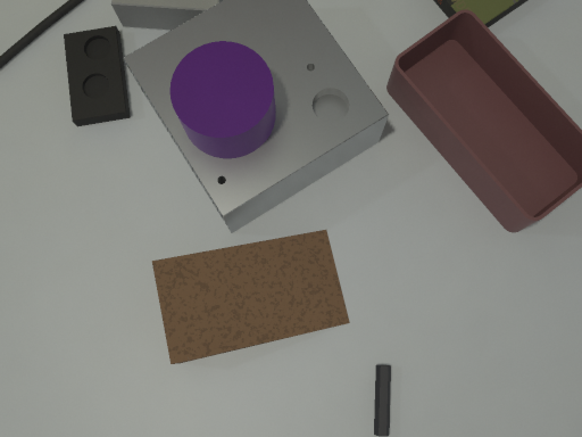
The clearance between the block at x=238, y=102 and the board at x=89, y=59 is 1.0 centimetres.
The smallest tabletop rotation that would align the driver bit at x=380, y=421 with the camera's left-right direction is 86°.
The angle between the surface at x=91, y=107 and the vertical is 90°.
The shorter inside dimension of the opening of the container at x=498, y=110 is 5.7 centimetres.
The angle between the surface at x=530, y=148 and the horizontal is 0°.
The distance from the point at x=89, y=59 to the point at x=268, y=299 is 19.5 centimetres.
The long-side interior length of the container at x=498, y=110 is 12.3 centimetres.
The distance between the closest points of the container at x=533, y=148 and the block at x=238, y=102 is 2.5 centimetres.
